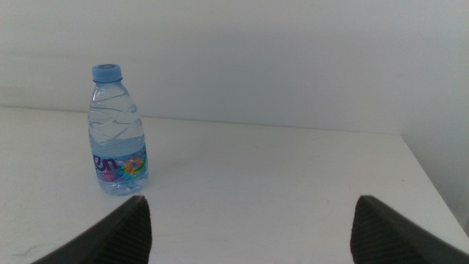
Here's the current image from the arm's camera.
Estimate the camera's range to the round blue cap located at (x=106, y=72). Tell me briefly.
=> Close to 38.1 centimetres.
Give the up/down error between the gripper's forward axis and the round blue cap located at (x=106, y=72), measured in the wrist camera view. Tell me briefly.
=> Go 0.6 centimetres up.
What's the distance between the gripper's fingertips and the bottle located at (x=114, y=121)? Tell me briefly.
=> Looks like 31.6 centimetres.
State whether the round blue cap located at (x=106, y=72) appears left or right of the gripper. Tell me briefly.
=> Confirmed: left.
